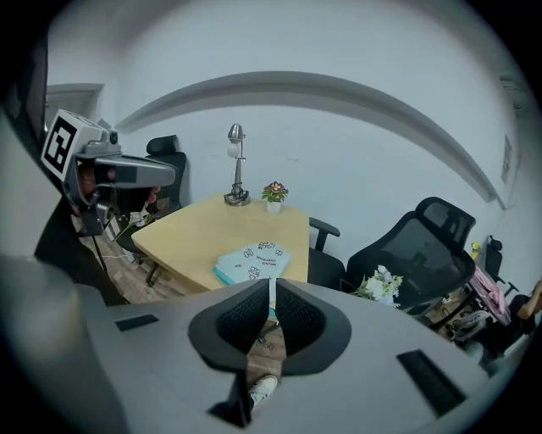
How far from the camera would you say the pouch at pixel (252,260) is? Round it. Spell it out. Eleven inches
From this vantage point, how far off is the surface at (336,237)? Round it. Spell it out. Thirty-eight inches
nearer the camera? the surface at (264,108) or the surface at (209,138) The surface at (264,108)
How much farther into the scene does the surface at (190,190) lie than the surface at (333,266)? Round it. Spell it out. Fourteen inches
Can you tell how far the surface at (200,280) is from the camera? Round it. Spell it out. Ten inches
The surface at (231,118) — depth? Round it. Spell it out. Thirty inches
